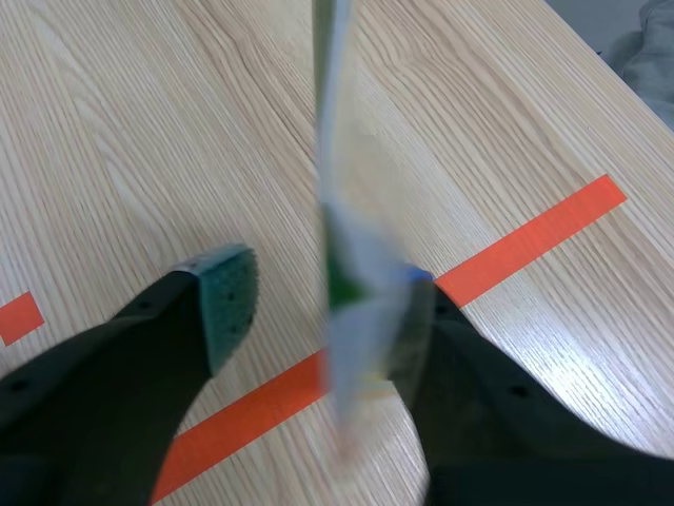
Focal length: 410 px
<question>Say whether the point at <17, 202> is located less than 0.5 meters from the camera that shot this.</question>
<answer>Yes.</answer>
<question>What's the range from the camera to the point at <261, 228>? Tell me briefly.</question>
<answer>Its depth is about 0.233 meters.</answer>
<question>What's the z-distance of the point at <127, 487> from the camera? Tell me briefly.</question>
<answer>About 0.078 meters.</answer>
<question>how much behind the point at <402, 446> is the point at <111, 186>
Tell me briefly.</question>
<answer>Looks like 0.038 meters.</answer>
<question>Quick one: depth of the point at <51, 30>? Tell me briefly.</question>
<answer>0.273 meters, roughly.</answer>
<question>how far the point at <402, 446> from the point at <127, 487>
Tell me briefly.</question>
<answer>About 0.147 meters apart.</answer>
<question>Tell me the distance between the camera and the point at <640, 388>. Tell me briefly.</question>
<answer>It's about 0.214 meters away.</answer>
